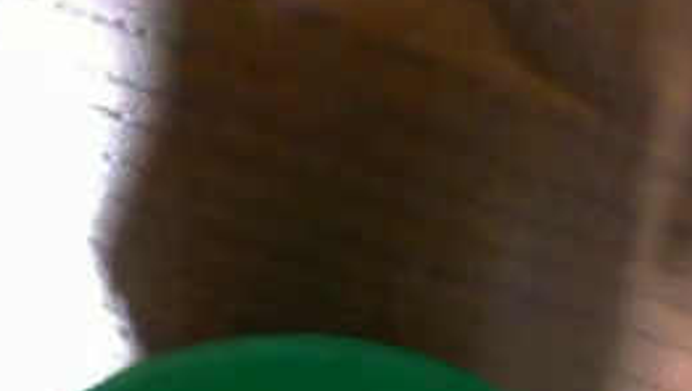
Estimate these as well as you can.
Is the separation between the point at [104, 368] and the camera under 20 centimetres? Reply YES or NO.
YES
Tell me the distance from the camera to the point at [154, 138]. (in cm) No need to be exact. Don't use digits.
eleven centimetres
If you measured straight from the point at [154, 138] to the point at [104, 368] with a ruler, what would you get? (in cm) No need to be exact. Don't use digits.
four centimetres
